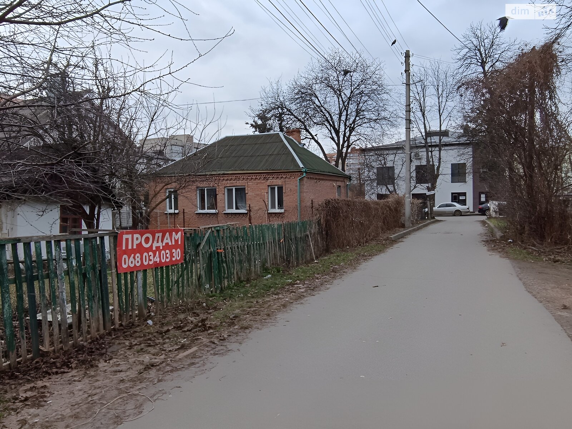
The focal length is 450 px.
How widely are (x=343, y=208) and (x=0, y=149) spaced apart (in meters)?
12.1

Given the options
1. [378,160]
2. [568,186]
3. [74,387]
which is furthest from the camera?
[378,160]

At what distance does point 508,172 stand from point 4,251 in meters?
15.3

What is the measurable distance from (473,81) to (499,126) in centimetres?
245

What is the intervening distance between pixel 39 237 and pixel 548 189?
14.3 metres

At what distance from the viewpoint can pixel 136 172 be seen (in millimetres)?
7711

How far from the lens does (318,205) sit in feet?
50.3

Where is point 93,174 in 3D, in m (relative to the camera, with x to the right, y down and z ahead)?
(-2.62, -0.54, 6.16)

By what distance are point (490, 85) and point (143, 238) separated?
13.5 meters

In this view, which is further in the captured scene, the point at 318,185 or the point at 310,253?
the point at 318,185

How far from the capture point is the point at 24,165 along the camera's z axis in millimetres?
5117

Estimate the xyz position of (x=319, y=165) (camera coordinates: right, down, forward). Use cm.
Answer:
(198, -286, 2650)

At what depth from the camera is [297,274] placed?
11.1 meters

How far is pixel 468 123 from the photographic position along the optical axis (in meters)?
17.9

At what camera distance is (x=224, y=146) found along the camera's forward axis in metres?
26.6

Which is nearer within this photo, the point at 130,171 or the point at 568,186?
the point at 130,171

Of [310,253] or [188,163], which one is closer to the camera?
[188,163]

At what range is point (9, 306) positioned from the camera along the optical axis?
471cm

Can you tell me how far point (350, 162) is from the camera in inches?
2386

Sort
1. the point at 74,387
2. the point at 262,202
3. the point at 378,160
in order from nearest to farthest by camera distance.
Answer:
the point at 74,387 → the point at 262,202 → the point at 378,160

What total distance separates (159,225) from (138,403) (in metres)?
21.7

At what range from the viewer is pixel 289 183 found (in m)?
23.0

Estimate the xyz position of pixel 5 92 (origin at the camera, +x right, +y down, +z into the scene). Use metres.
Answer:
(-3.09, -1.34, 4.98)
